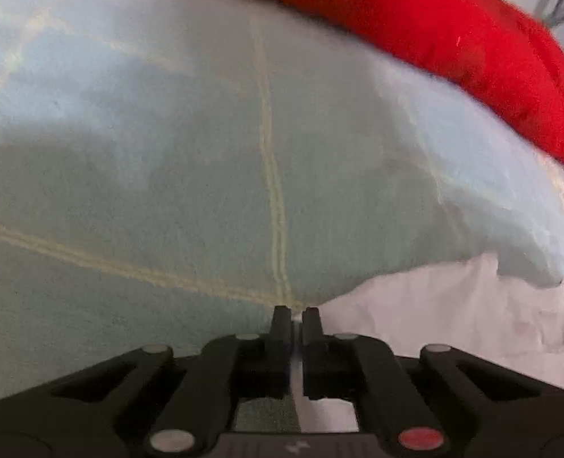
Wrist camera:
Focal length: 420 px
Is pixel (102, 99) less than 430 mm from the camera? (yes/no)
Yes
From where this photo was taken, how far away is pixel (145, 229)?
The depth is 17 cm.
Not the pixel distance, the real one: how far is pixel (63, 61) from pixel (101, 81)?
Just about 3 cm.
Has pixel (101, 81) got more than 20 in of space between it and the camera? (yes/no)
No
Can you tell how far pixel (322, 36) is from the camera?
37 cm.
